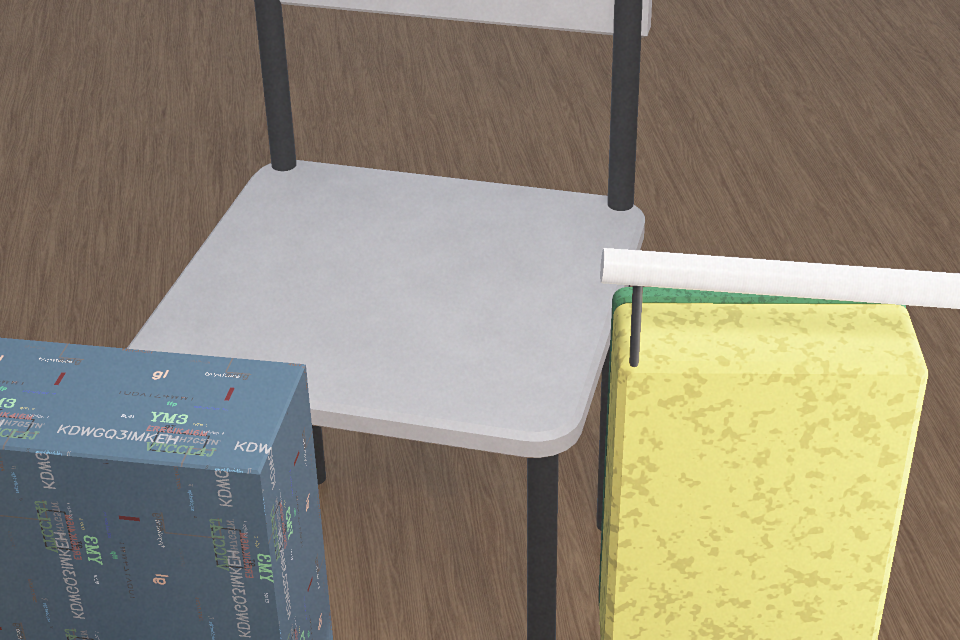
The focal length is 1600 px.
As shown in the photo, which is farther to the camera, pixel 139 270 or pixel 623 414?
pixel 139 270

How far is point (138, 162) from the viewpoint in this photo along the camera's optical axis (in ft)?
8.951

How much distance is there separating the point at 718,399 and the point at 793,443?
0.023 meters

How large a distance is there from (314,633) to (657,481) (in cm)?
19.0

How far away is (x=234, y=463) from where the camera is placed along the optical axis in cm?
45.5

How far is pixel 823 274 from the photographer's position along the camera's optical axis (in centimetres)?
34.9

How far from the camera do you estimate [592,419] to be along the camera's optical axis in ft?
7.028

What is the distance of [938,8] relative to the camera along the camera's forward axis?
3.179 m

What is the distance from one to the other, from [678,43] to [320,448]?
1.388 meters

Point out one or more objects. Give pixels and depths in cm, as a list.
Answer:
- sponge (755, 465): 38.1 cm

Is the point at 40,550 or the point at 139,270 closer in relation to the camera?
the point at 40,550

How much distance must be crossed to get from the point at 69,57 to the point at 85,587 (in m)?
2.720

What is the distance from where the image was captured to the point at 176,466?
0.455 meters

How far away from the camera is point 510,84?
2.942 metres

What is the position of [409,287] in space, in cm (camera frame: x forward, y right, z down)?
(158.5, -7.0, -3.2)

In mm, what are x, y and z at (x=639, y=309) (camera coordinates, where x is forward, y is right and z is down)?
(357, 36, -2)

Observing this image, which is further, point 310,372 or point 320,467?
point 320,467

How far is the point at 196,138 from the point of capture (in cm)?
279.4
